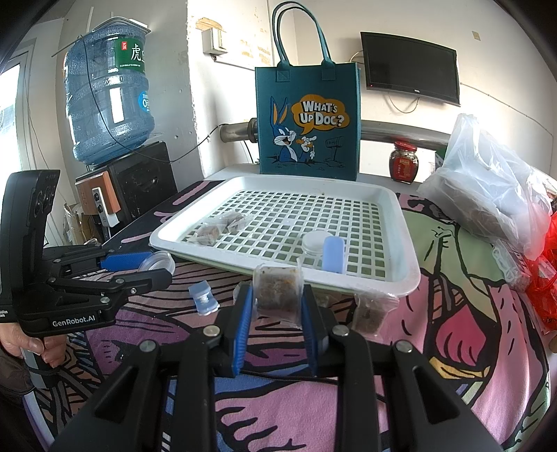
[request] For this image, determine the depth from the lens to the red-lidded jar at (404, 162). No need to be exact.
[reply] 44 cm.
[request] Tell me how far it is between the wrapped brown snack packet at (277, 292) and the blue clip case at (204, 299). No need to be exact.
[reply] 10 cm.
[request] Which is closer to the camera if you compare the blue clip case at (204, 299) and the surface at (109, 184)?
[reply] The blue clip case at (204, 299).
